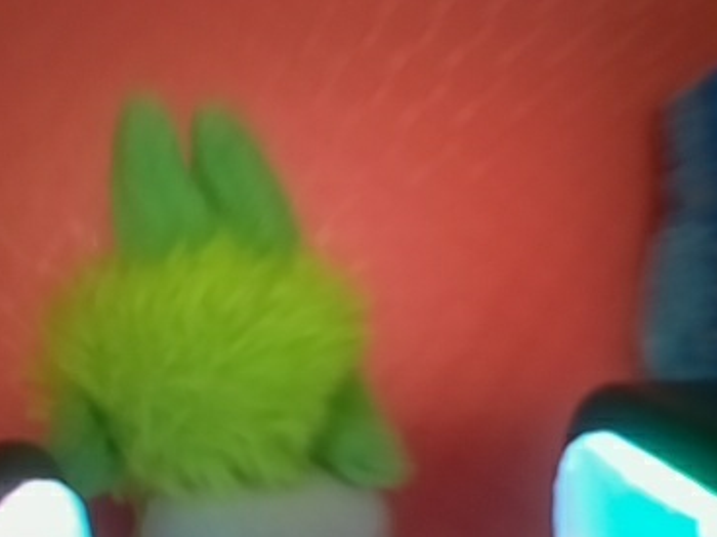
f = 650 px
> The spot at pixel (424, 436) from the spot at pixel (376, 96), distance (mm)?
It comes to 62mm.
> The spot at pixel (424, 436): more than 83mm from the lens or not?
Yes
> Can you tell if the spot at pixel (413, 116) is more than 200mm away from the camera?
No
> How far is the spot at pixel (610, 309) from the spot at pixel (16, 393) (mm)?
Straight line: 106mm.
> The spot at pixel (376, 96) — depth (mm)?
It's 120mm away.
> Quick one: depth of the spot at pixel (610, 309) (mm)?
Its depth is about 124mm.
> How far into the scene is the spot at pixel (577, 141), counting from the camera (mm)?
About 128mm from the camera.
